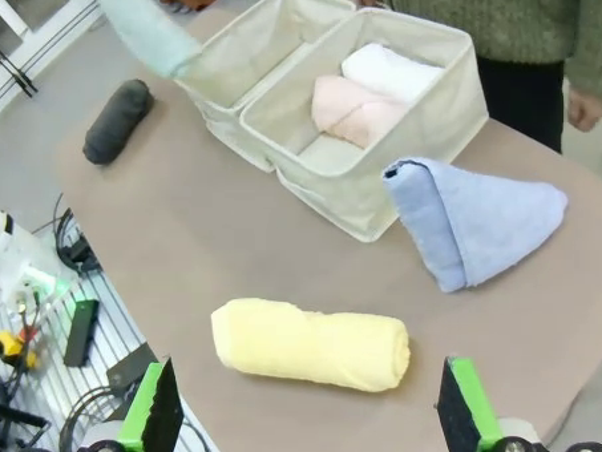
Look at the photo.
what depth is the yellow roll at pixel <311, 346> at

51.2 cm

How far away from the viewer does the point at <230, 148> sit?

83.4 cm

camera to the point at <11, 266> distance pls

96.1 cm

